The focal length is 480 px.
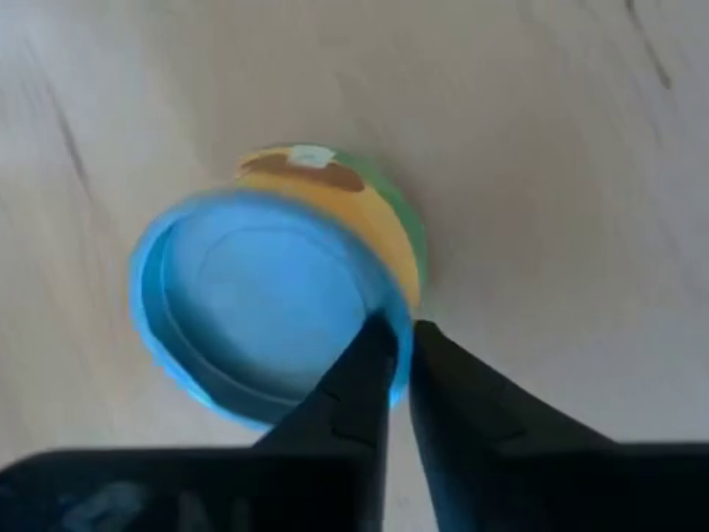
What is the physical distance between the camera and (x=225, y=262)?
11.3 cm

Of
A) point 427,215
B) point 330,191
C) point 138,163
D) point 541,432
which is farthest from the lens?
point 138,163

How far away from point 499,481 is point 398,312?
43 millimetres

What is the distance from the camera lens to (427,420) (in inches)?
3.58

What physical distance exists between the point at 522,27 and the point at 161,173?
113 mm

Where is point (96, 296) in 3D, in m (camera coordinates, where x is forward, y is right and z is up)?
(0.175, -0.095, -0.011)

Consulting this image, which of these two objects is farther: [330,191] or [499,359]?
[499,359]

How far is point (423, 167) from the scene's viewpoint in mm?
125

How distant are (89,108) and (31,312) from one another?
0.088m

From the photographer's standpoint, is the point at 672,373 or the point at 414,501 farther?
the point at 414,501

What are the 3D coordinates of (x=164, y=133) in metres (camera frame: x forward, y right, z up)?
(0.151, -0.060, 0.042)

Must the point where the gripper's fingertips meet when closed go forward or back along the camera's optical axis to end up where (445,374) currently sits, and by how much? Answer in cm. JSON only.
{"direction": "back", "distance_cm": 3.0}

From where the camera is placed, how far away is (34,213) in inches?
7.01

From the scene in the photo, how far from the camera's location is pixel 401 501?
148 mm

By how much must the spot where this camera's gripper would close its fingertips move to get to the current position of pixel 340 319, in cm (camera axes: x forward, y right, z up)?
(0.0, -1.3, 0.5)

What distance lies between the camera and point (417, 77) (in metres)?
0.120

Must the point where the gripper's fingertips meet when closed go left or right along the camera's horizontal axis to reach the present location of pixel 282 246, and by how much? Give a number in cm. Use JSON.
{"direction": "left", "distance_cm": 2.6}

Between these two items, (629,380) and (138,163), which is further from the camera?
(138,163)

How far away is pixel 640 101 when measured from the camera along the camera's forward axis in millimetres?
105

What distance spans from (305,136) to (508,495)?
0.346 feet

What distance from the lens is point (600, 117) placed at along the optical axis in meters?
0.108

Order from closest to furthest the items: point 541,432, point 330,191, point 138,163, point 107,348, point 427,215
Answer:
point 541,432 → point 330,191 → point 427,215 → point 138,163 → point 107,348

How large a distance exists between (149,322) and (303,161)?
5.6cm

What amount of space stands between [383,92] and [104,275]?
0.393ft

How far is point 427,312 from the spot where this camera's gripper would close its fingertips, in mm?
26

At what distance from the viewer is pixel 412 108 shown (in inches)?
4.82

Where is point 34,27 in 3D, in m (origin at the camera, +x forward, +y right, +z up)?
(0.160, -0.109, 0.081)
